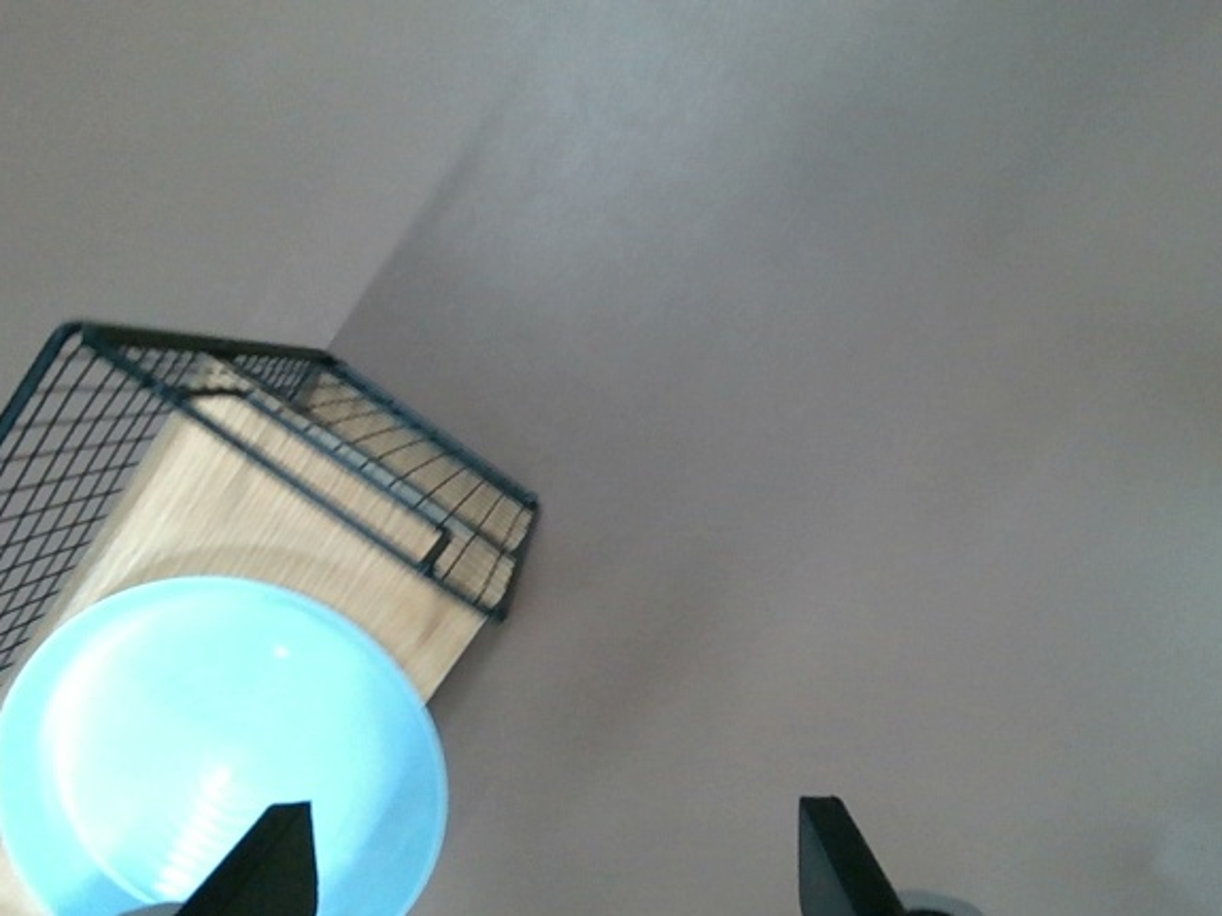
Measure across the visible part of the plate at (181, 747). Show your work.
Actual size ~ 18.2 cm
Edge pixels: (0, 724), (444, 820)
Size in pixels = sqrt((444 - 0)**2 + (820 - 724)**2) = 454 px
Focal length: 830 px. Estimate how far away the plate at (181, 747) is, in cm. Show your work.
Distance from the camera = focal length * actual size / size in pixels = 830 * 18.2 / 454 = 33.3 cm
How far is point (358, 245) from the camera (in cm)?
47.4
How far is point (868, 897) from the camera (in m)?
0.114
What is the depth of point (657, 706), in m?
0.533
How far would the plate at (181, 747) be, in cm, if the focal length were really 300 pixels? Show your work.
Distance from the camera = focal length * actual size / size in pixels = 300 * 18.2 / 454 = 12.0 cm
